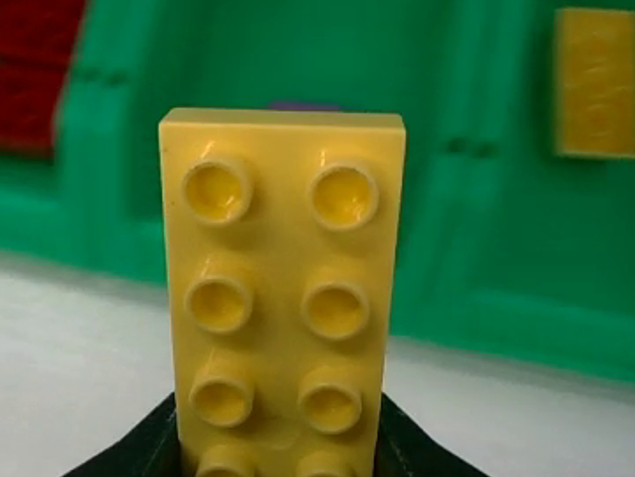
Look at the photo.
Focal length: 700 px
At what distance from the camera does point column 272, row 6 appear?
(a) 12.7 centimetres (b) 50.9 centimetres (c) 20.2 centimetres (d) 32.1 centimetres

d

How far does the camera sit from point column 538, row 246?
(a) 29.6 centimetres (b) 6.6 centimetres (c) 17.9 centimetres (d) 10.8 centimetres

a

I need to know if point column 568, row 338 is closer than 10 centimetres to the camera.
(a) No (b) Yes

a

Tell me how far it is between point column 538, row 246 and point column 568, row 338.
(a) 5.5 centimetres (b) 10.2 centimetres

a

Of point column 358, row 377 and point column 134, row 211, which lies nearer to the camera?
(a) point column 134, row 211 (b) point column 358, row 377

b

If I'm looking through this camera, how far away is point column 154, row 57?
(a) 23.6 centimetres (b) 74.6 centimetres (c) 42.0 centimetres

a

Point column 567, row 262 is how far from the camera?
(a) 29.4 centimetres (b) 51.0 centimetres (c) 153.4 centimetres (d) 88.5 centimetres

a

